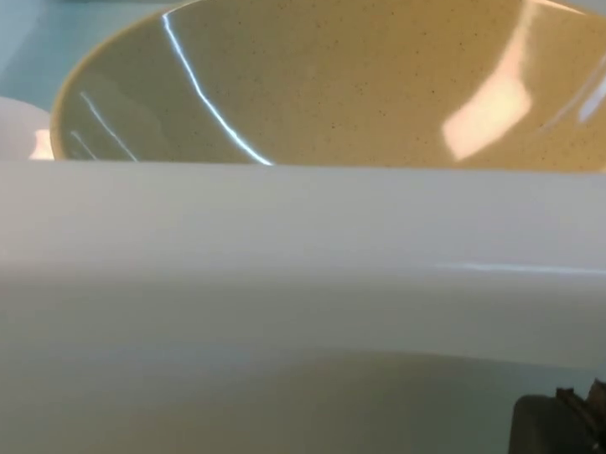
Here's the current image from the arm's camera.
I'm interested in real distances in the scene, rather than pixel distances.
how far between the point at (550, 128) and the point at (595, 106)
2.0cm.
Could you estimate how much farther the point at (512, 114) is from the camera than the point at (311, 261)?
22.5cm.
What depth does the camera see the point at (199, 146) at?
32.9cm.
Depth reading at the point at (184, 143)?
32.5cm.
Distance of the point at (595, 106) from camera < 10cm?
No.
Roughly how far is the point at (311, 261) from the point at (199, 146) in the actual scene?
21.8cm.
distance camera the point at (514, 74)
34.6cm.
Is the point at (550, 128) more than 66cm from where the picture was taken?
No.
